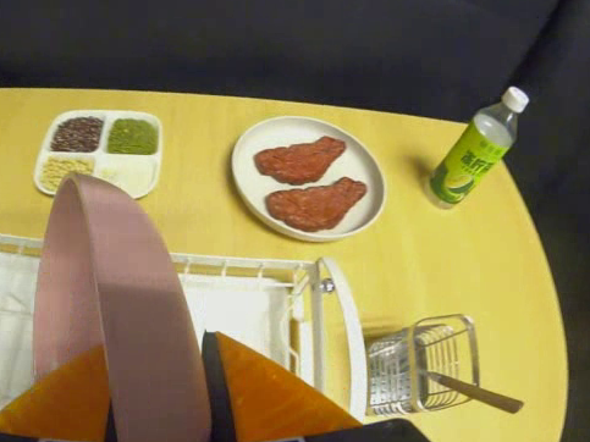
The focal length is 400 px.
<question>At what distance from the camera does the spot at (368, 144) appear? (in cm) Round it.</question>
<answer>60 centimeters</answer>
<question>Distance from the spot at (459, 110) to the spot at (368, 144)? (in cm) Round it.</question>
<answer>39 centimeters</answer>
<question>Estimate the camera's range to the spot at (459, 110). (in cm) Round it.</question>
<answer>83 centimeters</answer>
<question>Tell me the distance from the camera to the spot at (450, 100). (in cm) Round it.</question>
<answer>80 centimeters</answer>
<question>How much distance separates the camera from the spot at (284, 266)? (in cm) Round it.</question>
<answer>37 centimeters</answer>
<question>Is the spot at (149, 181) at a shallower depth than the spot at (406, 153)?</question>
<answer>yes</answer>
